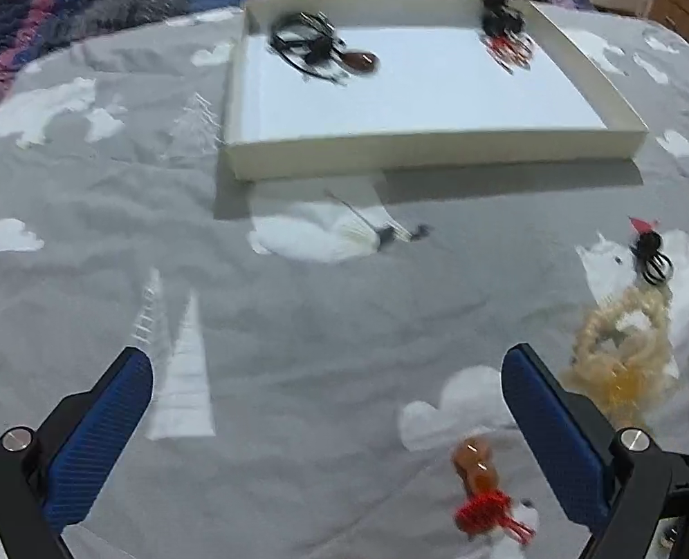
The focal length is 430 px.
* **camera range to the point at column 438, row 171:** 28.2 centimeters
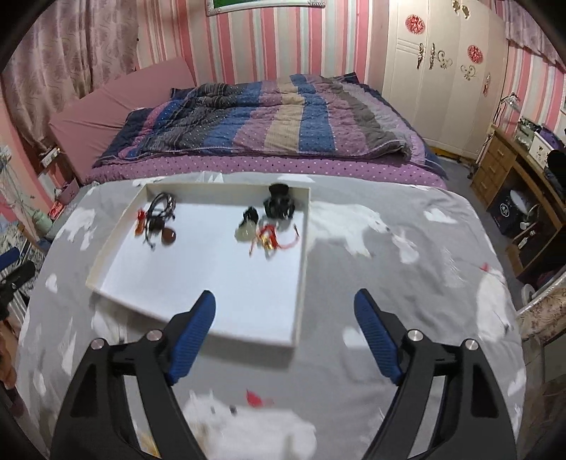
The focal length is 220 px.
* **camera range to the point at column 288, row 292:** 26.9 centimeters
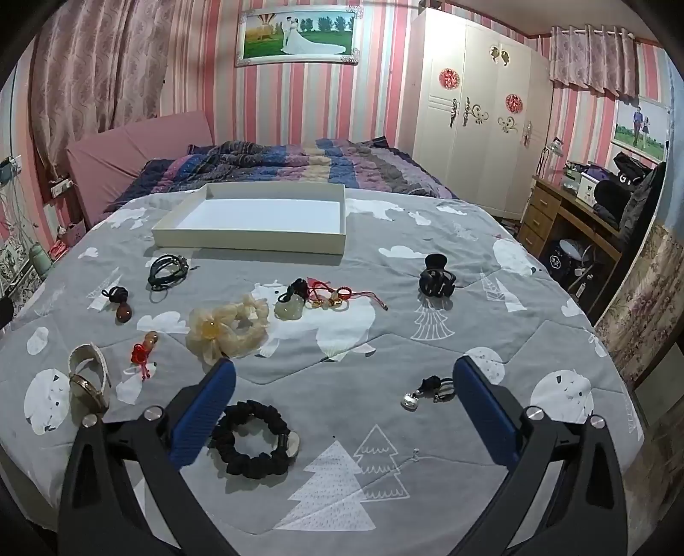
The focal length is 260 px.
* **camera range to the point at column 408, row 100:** 220.3 centimeters
